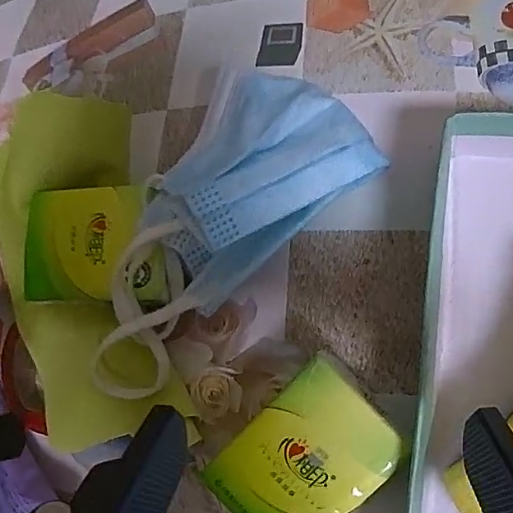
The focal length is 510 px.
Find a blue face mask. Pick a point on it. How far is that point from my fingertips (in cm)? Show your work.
Where the fingertips would meet: pixel (323, 417), depth ≈ 12.9 cm
Blue face mask: pixel (276, 150), depth ≈ 17.1 cm
Forward = object depth - fingertip depth = 17.1 - 12.9 = 4.2 cm
Right of the fingertips ≈ -1.6 cm
Down from the fingertips ≈ -8.1 cm
Total distance = √(forward² + right² + down²) = √(4.2² + (-1.6)² + (-8.1)²) = 9.3 cm
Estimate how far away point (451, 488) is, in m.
0.14
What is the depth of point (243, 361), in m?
0.19
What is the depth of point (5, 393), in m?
0.19
